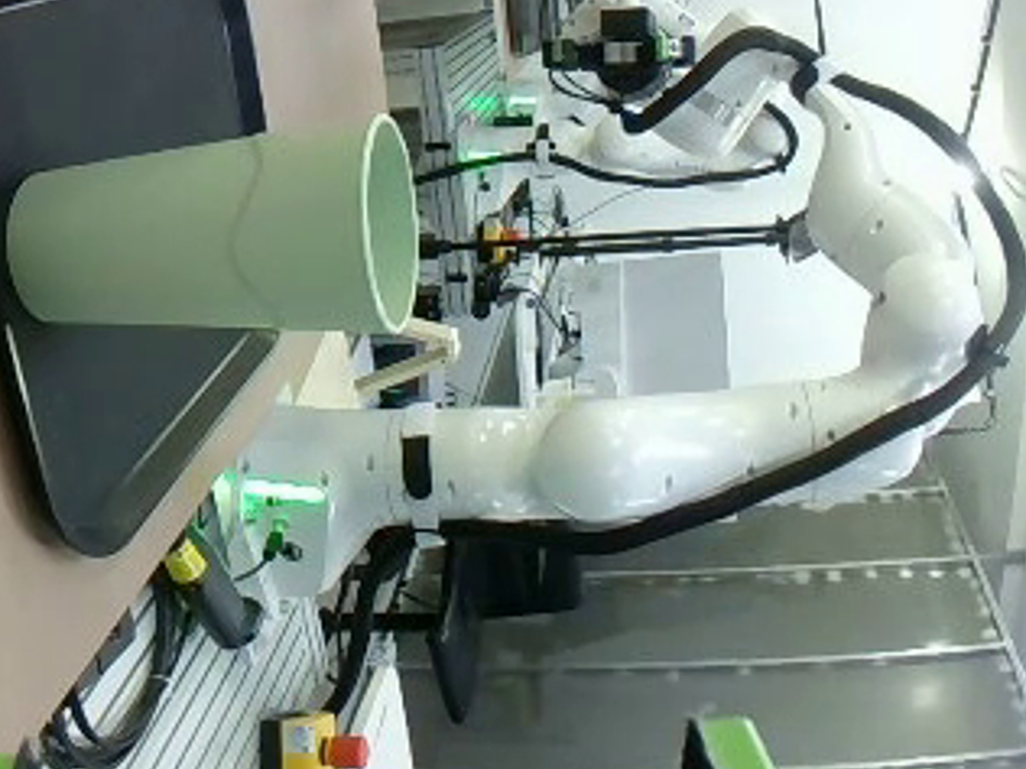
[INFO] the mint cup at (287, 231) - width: 7.0 centimeters
